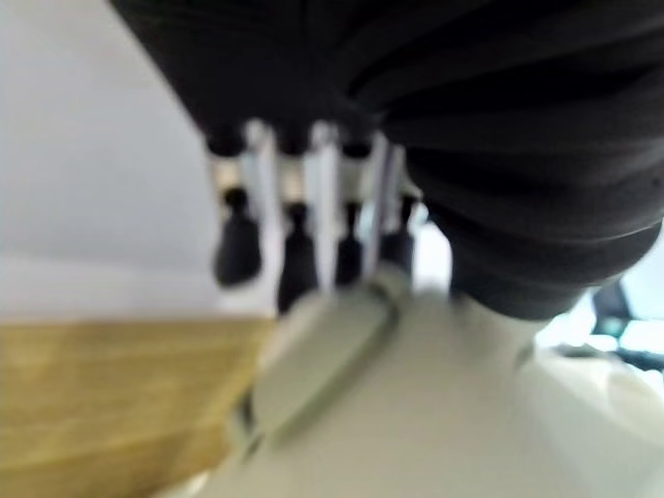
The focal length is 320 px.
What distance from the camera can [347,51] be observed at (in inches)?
2.43

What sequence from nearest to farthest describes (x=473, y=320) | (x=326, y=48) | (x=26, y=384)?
(x=326, y=48) → (x=473, y=320) → (x=26, y=384)

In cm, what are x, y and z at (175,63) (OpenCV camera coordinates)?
(-3.8, -4.7, 7.6)

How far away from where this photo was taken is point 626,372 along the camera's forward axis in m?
0.11

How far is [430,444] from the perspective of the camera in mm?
84

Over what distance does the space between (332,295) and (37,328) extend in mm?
155

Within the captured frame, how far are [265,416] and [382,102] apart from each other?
82 millimetres

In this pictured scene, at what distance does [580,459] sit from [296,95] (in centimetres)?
11.4

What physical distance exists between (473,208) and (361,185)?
2.08 inches

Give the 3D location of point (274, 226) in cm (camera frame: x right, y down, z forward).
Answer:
(-2.5, -1.6, 12.7)

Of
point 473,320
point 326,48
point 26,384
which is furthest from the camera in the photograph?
point 26,384

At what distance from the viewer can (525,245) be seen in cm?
7.0

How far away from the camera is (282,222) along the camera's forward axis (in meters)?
0.12

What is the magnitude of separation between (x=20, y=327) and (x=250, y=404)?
13.8 cm

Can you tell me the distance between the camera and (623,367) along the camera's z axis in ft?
0.37

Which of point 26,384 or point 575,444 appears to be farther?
point 26,384

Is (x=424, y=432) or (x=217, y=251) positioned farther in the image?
(x=217, y=251)

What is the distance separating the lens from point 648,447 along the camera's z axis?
8.1cm

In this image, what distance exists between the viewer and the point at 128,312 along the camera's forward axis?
19.5 cm

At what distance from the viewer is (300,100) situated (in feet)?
0.28

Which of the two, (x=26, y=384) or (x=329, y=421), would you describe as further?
(x=26, y=384)

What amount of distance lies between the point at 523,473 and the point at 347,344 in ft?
0.17

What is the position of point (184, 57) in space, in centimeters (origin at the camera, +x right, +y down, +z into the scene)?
(-3.5, -4.8, 7.4)
